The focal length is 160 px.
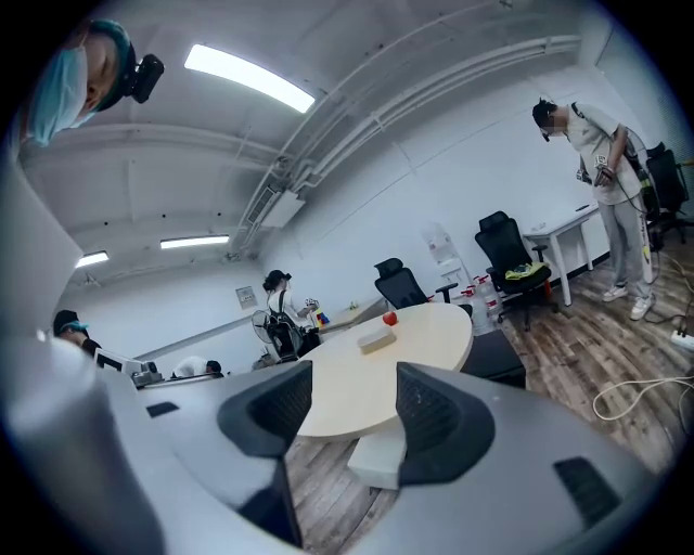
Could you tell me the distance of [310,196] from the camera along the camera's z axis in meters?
3.113

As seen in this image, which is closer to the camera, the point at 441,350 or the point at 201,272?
the point at 441,350

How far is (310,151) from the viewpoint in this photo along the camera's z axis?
219.8cm

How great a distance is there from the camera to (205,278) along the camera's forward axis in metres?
3.383

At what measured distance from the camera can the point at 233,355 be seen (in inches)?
128.70

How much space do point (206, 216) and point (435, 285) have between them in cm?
432.5

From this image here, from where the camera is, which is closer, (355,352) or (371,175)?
(355,352)

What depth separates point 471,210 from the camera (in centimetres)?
169.2

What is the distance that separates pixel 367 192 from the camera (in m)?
2.442

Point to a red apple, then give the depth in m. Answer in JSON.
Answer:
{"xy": [389, 319], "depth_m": 0.903}

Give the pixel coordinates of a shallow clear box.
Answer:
(376, 340)

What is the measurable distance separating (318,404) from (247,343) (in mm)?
4167

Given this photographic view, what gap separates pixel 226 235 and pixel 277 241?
142.6 cm

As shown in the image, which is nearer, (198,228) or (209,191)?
(209,191)

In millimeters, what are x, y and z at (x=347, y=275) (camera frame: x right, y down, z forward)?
(-12, -64, 2926)

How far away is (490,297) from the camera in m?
1.561

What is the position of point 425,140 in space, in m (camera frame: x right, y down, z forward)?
(1.089, -1.962, 1.777)

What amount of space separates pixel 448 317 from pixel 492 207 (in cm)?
190.6

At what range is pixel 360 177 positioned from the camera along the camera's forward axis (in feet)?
8.049
